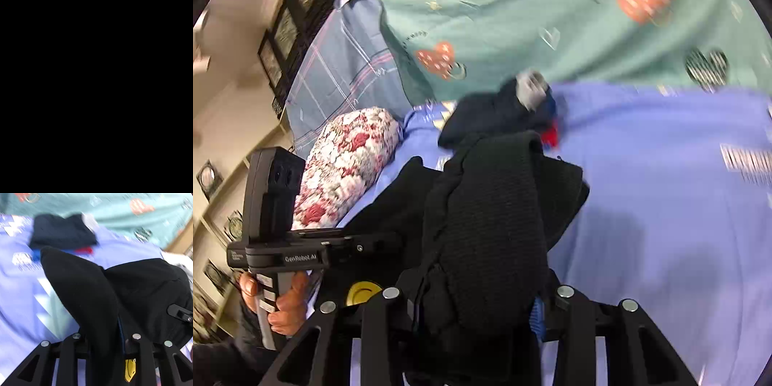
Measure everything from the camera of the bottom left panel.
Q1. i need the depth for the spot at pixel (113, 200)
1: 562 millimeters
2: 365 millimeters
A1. 2

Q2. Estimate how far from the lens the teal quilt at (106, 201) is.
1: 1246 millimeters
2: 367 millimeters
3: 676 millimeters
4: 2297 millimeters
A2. 2

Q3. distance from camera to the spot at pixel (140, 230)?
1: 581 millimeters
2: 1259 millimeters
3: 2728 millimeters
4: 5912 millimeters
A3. 1

